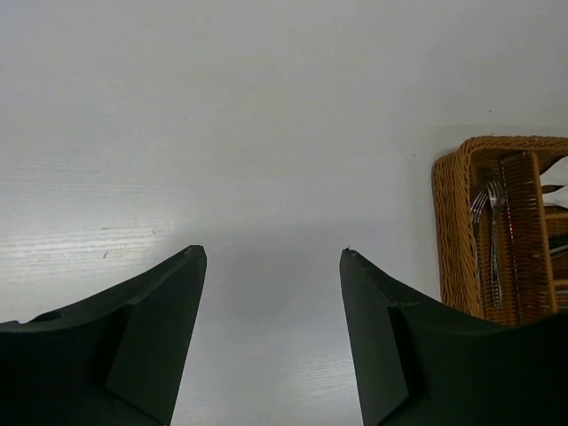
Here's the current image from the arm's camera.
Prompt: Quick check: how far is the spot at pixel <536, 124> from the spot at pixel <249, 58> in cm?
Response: 44.8

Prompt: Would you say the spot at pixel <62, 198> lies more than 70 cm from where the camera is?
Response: No.

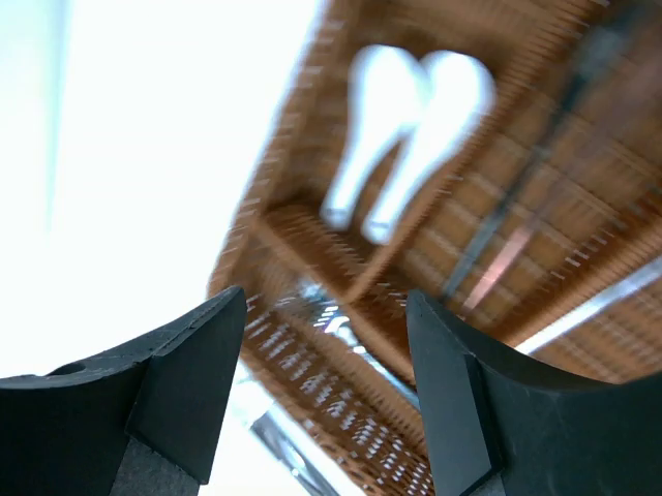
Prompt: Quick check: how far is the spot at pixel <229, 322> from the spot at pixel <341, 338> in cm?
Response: 22.8

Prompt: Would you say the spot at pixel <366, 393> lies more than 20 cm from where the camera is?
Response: Yes.

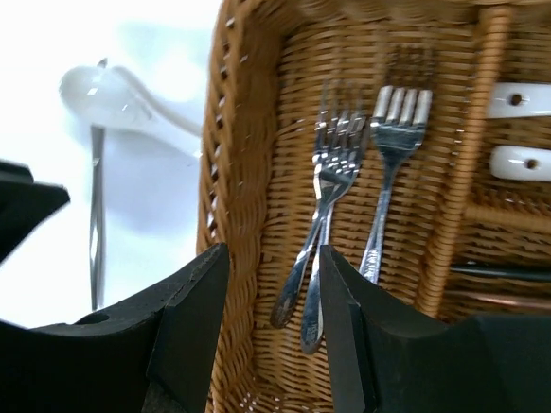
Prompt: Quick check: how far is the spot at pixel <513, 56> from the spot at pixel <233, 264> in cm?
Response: 19.3

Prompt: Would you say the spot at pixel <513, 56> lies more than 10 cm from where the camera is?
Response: Yes.

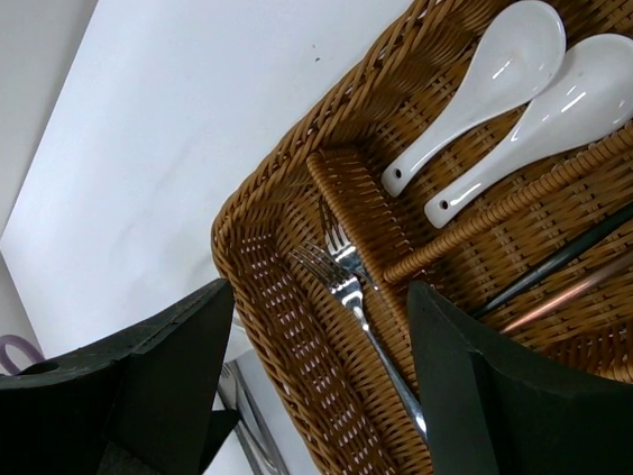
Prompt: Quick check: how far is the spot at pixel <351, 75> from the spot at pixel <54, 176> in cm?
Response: 56.8

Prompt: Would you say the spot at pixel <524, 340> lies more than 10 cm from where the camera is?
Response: Yes.

